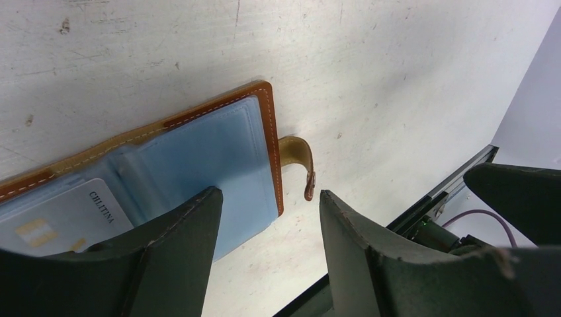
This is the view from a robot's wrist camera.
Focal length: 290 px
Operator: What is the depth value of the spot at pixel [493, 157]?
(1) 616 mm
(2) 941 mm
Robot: 1
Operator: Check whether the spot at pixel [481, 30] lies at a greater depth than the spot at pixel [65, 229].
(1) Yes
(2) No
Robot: 1
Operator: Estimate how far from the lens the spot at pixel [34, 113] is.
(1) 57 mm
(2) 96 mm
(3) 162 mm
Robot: 2
